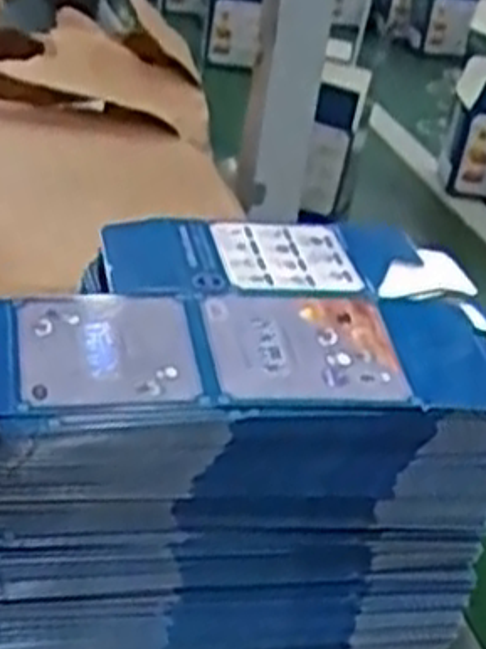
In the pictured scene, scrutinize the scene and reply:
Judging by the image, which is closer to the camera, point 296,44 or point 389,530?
point 389,530

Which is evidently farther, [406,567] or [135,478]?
[406,567]

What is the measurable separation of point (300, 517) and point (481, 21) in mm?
1006

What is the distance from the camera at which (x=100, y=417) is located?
0.44 metres

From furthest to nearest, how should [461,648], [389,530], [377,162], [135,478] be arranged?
[377,162], [461,648], [389,530], [135,478]

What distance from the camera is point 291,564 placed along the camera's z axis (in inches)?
19.72

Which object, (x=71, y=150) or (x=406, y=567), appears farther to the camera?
(x=71, y=150)

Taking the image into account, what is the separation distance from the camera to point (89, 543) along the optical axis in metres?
0.47

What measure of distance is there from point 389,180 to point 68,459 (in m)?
0.81

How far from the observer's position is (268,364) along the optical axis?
0.48 meters

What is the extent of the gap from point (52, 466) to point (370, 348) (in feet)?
0.48

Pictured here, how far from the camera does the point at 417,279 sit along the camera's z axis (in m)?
0.56

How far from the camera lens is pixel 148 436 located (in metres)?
0.45

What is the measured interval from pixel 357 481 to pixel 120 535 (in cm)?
10.4

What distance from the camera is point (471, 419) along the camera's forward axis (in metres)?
0.48

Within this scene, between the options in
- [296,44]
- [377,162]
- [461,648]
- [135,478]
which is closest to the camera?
[135,478]

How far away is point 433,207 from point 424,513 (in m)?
0.80

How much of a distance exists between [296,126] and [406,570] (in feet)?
1.29

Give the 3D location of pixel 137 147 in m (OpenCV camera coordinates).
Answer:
(-0.077, -0.128, 0.840)

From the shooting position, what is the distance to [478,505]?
505 millimetres

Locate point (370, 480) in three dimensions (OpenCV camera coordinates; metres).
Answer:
(0.055, 0.067, 0.486)

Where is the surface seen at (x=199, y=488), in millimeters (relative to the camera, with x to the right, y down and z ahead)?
(-18, 68, 467)

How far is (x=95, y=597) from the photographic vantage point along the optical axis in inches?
19.09
